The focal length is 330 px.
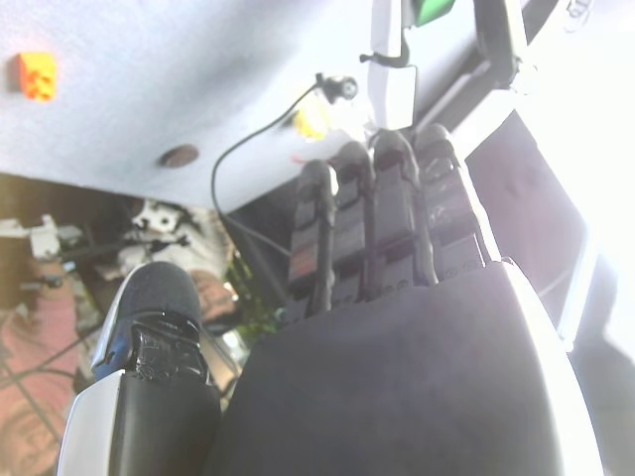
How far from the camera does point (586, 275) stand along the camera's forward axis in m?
0.610
